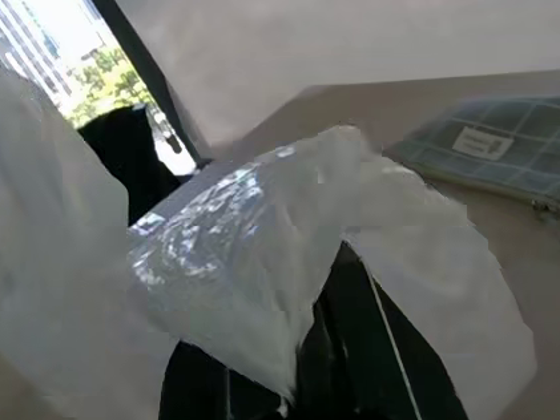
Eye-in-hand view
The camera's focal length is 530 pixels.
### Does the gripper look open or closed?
Mostly closed

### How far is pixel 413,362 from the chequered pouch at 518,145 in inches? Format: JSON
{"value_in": 16.2}

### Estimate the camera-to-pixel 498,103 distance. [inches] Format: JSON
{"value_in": 18.9}

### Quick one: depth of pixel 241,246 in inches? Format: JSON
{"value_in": 2.8}

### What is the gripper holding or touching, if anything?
Thin, shiny translucent plastic

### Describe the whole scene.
Crumpled, translucent whitish plastic fills much of the view around dark parts at the bottom, against pale beige surfaces. A grey item with a grid pattern and a white label lies at the right. Bright daylight, greenery and buildings show in the top left corner.

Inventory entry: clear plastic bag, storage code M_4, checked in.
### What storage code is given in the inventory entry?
The storage code is M_4.

